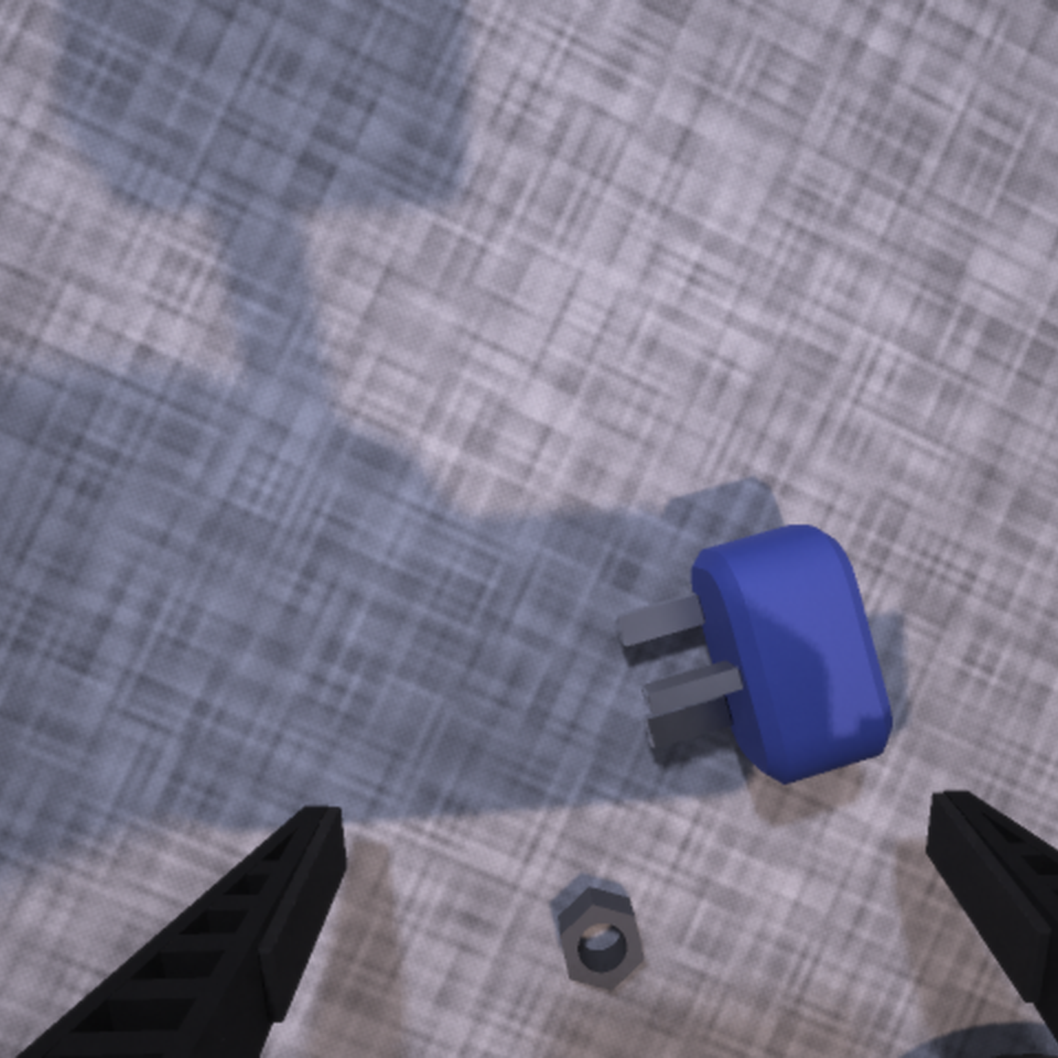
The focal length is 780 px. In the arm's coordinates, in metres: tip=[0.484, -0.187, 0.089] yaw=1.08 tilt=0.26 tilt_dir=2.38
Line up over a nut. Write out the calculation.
Nut: pixel (611, 957)
Spot straight below the gripper: (619, 782)
Error right in the image ≈ -0.003 m
Error up in the image ≈ -0.036 m
Image right, in the arm's axes = (cos(yaw), sin(yaw)) = (cos(1.08), sin(1.08)) = (0.471, 0.882)
Image up, in the arm's axes = (-sin(yaw), cos(yaw)) = (-0.882, 0.471)
Move = error right · image right + error up · image up = -0.003 · (0.471, 0.882) + (-0.036) · (-0.882, 0.471) = (0.030, -0.020) m
New position = tip + move = (0.484, -0.187) + (0.030, -0.020) = (0.514, -0.207) m
Length of the move = √(0.030² + (-0.020)²) = 0.036 m
Lined up before moving (within 0.02 m)? 0.036 ≥ 0.02, so no
